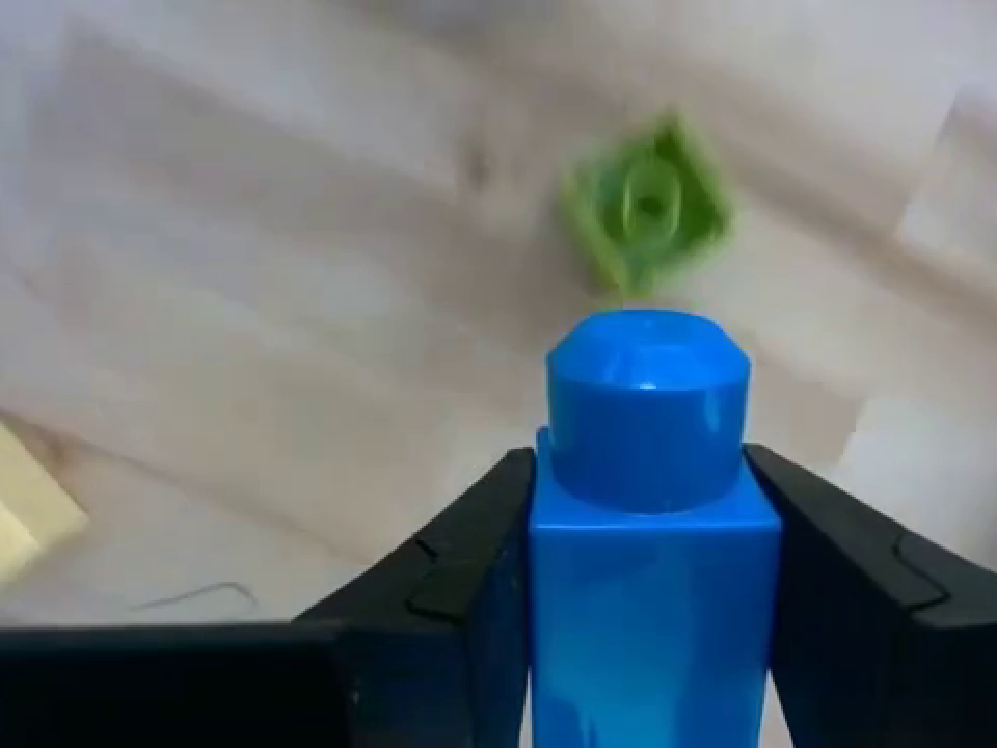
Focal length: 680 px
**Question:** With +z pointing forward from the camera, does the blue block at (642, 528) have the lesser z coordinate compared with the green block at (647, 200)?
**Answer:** yes

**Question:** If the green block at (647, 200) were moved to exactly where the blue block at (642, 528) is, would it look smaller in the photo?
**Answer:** no

